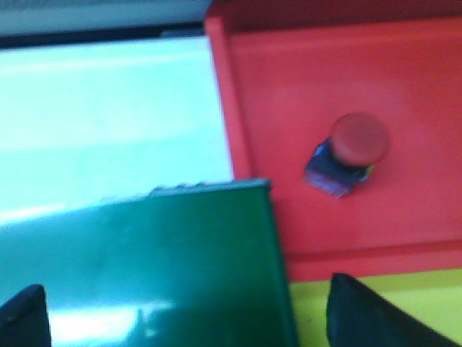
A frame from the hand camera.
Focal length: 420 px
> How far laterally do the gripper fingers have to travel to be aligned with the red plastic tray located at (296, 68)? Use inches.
Right: 3.8 in.
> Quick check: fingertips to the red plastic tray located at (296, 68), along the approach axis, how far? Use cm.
Approximately 30.3 cm.
